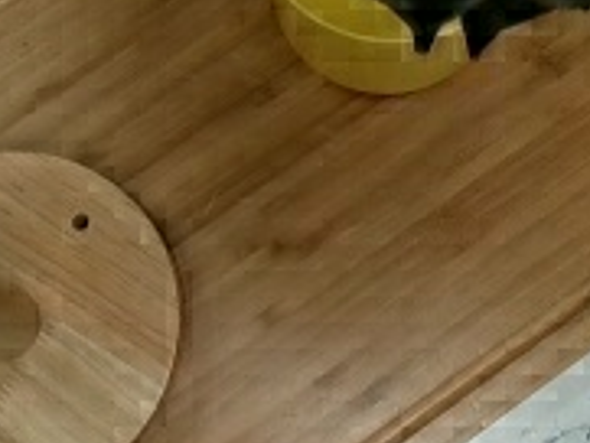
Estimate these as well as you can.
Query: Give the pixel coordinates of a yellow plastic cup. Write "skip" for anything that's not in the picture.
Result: (334, 8)
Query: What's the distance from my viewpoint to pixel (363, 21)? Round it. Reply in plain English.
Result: Its depth is about 40 centimetres.
